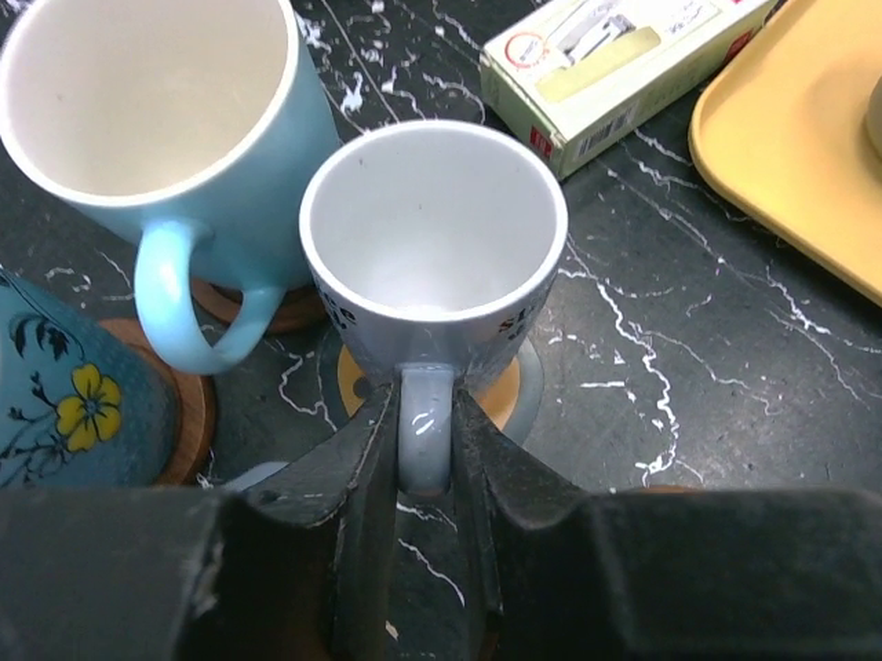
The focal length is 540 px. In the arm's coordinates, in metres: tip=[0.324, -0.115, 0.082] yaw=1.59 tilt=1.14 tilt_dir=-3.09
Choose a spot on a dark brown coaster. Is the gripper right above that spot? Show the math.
Dark brown coaster: pixel (195, 389)
Where the gripper would land: (424, 402)
Error right in the image ≈ -0.101 m
Error up in the image ≈ 0.015 m
Image right, in the arm's axes = (cos(yaw), sin(yaw)) = (cos(1.59), sin(1.59)) = (-0.019, 1.000)
Image up, in the arm's axes = (-sin(yaw), cos(yaw)) = (-1.000, -0.019)
Move = error right × image right + error up × image up = -0.101 × (-0.019, 1.000) + 0.015 × (-1.000, -0.019) = (-0.013, -0.101) m
Goal = tip + move = (0.324, -0.115) + (-0.013, -0.101) = (0.311, -0.216) m
Distance to move = √((-0.013)² + (-0.101)²) = 0.102 m
Lined up (within 0.02 m)? 0.102 ≥ 0.02, so no
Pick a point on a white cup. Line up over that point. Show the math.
White cup: pixel (433, 221)
Where the gripper would land: (424, 402)
Error right in the image ≈ 0.001 m
Error up in the image ≈ 0.058 m
Image right, in the arm's axes = (cos(yaw), sin(yaw)) = (cos(1.59), sin(1.59)) = (-0.019, 1.000)
Image up, in the arm's axes = (-sin(yaw), cos(yaw)) = (-1.000, -0.019)
Move = error right × image right + error up × image up = 0.001 × (-0.019, 1.000) + 0.058 × (-1.000, -0.019) = (-0.058, 0.000) m
Goal = tip + move = (0.324, -0.115) + (-0.058, 0.000) = (0.266, -0.115) m
Distance to move = √((-0.058)² + 0.000²) = 0.058 m
Already lined up (within 0.02 m)? 0.058 ≥ 0.02, so no
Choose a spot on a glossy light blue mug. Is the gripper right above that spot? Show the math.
Glossy light blue mug: pixel (172, 117)
Where the gripper would land: (424, 402)
Error right in the image ≈ -0.090 m
Error up in the image ≈ 0.100 m
Image right, in the arm's axes = (cos(yaw), sin(yaw)) = (cos(1.59), sin(1.59)) = (-0.019, 1.000)
Image up, in the arm's axes = (-sin(yaw), cos(yaw)) = (-1.000, -0.019)
Move = error right × image right + error up × image up = -0.090 × (-0.019, 1.000) + 0.100 × (-1.000, -0.019) = (-0.098, -0.092) m
Goal = tip + move = (0.324, -0.115) + (-0.098, -0.092) = (0.226, -0.207) m
Distance to move = √((-0.098)² + (-0.092)²) = 0.134 m
Lined up (within 0.02 m)? 0.134 ≥ 0.02, so no
